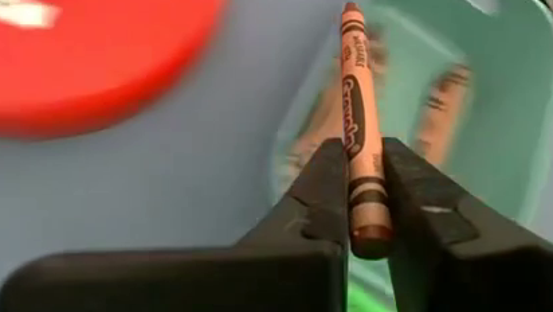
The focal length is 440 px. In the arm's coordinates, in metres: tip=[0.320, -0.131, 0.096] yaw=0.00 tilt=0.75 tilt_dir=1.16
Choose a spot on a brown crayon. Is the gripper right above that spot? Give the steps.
Brown crayon: at (353, 94)
Where the gripper would land: (266, 198)
Error right in the image ≈ -0.002 m
Error up in the image ≈ 0.019 m
Image right, in the arm's axes = (cos(yaw), sin(yaw)) = (cos(0.00), sin(0.00)) = (1.000, 0.000)
Image up, in the arm's axes = (-sin(yaw), cos(yaw)) = (0.000, 1.000)
Move = error right × image right + error up × image up = -0.002 × (1.000, 0.000) + 0.019 × (0.000, 1.000) = (-0.002, 0.019) m
New position = tip + move = (0.320, -0.131) + (-0.002, 0.019) = (0.318, -0.112) m
Length of the move = √((-0.002)² + 0.019²) = 0.019 m
Lined up (within 0.02 m)? 0.019 < 0.02, so yes
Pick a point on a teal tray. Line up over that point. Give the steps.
Teal tray: at (497, 82)
Where the gripper would land: (266, 198)
Error right in the image ≈ 0.124 m
Error up in the image ≈ 0.066 m
Image right, in the arm's axes = (cos(yaw), sin(yaw)) = (cos(0.00), sin(0.00)) = (1.000, 0.000)
Image up, in the arm's axes = (-sin(yaw), cos(yaw)) = (0.000, 1.000)
Move = error right × image right + error up × image up = 0.124 × (1.000, 0.000) + 0.066 × (0.000, 1.000) = (0.124, 0.066) m
New position = tip + move = (0.320, -0.131) + (0.124, 0.066) = (0.444, -0.065) m
Length of the move = √(0.124² + 0.066²) = 0.140 m
Lined up already (within 0.02 m)? 0.140 ≥ 0.02, so no
